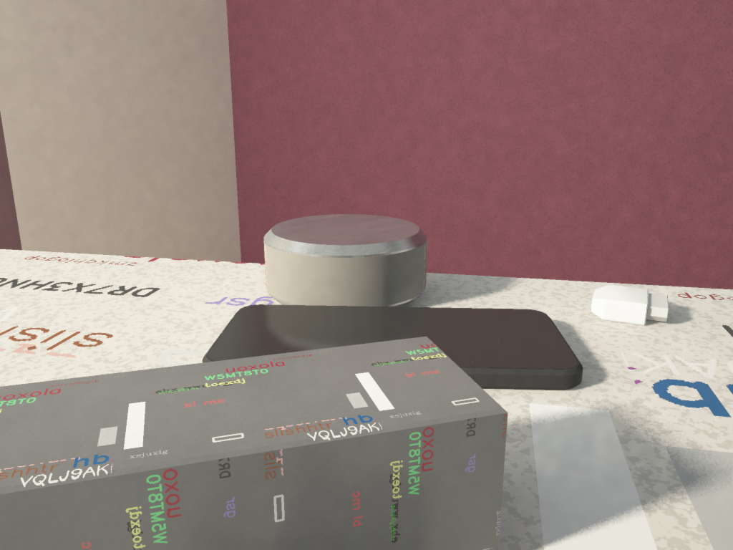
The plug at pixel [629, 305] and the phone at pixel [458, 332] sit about 3.5 inches from each other.
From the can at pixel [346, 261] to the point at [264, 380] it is 5.8 inches.
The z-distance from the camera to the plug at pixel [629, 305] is 11.3 inches.
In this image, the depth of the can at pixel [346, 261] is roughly 11.4 inches.
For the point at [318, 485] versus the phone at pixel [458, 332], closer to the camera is the point at [318, 485].
